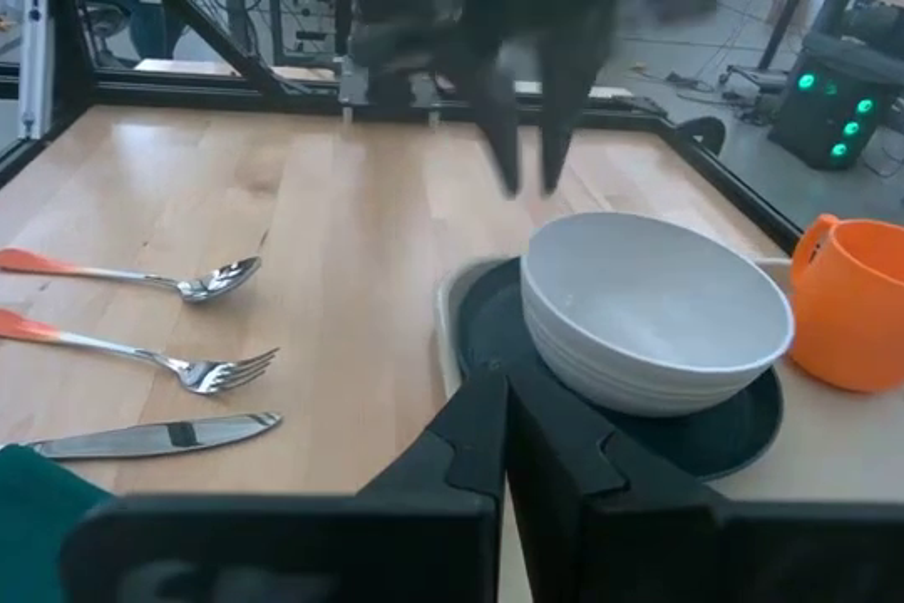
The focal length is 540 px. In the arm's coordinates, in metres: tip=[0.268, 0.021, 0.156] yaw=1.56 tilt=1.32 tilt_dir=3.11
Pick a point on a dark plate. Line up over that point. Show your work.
Dark plate: at (749, 429)
Where the gripper would land: below the image
Offset right in the image ≈ 0.168 m
Offset up in the image ≈ 0.125 m
Image right, in the arm's axes = (cos(yaw), sin(yaw)) = (cos(1.56), sin(1.56)) = (0.011, 1.000)
Image up, in the arm's axes = (-sin(yaw), cos(yaw)) = (-1.000, 0.011)
Move = offset right × image right + offset up × image up = 0.168 × (0.011, 1.000) + 0.125 × (-1.000, 0.011) = (-0.123, 0.169) m
Goal = tip + move = (0.268, 0.021) + (-0.123, 0.169) = (0.145, 0.190) m
Length of the move = √((-0.123)² + 0.169²) = 0.209 m
Lined up before the move (within 0.02 m)? 0.209 ≥ 0.02, so no
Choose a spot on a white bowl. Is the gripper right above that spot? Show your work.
White bowl: at (655, 330)
Where the gripper would land: below the image
Offset right in the image ≈ 0.140 m
Offset up in the image ≈ 0.207 m
Image right, in the arm's axes = (cos(yaw), sin(yaw)) = (cos(1.56), sin(1.56)) = (0.011, 1.000)
Image up, in the arm's axes = (-sin(yaw), cos(yaw)) = (-1.000, 0.011)
Move = offset right × image right + offset up × image up = 0.140 × (0.011, 1.000) + 0.207 × (-1.000, 0.011) = (-0.205, 0.142) m
Goal = tip + move = (0.268, 0.021) + (-0.205, 0.142) = (0.063, 0.163) m
Length of the move = √((-0.205)² + 0.142²) = 0.249 m
Lined up (within 0.02 m)? 0.249 ≥ 0.02, so no
